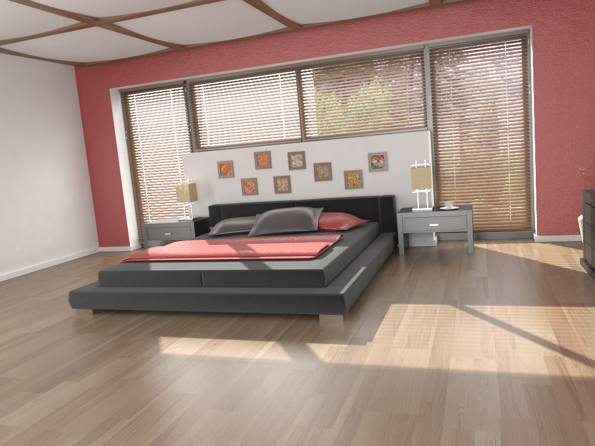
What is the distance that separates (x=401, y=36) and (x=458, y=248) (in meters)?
2.25

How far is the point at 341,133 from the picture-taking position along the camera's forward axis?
5841 millimetres

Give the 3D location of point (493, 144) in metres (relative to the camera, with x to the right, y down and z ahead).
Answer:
(2.05, -0.82, 5.40)

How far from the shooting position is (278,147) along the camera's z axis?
5817mm

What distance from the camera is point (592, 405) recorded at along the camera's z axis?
6.68 ft

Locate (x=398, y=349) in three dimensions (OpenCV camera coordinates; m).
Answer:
(0.54, 0.68, 2.76)

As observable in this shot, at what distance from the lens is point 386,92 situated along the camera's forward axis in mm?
5625

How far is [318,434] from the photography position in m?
2.00

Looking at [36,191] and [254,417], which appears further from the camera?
[36,191]

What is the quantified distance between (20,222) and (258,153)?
2791mm

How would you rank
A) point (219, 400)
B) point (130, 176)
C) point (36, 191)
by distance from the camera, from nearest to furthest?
point (219, 400), point (36, 191), point (130, 176)

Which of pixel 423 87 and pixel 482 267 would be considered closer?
pixel 482 267

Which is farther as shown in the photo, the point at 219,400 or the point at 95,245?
the point at 95,245

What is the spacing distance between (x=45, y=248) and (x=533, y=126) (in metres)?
5.56

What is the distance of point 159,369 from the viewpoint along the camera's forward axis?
2776 millimetres

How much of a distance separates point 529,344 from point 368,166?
123 inches

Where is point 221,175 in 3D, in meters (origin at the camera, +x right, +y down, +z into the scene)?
(-0.90, -0.57, 6.10)

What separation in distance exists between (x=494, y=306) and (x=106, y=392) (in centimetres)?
237

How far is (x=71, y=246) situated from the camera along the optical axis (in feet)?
21.3

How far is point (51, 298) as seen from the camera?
458cm

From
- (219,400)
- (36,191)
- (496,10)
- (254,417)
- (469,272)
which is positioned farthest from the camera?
(36,191)

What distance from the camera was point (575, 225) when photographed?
505 cm

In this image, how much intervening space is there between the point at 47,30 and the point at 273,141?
2.60 meters
